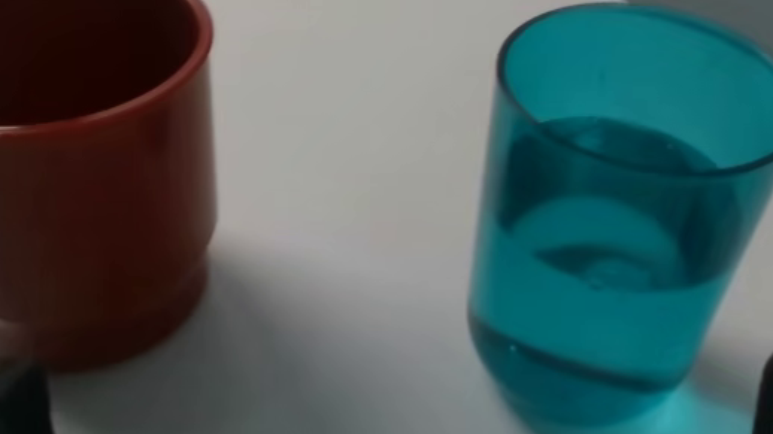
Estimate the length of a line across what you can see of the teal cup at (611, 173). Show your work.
Real size ≈ 11.4 cm
Edge pixels: (510, 390), (686, 15)
Size in pixels = sqrt((686 - 510)^2 + (390 - 15)^2) = 414 px
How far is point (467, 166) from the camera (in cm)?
34.7
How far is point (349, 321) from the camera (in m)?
0.286
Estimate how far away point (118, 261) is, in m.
0.230
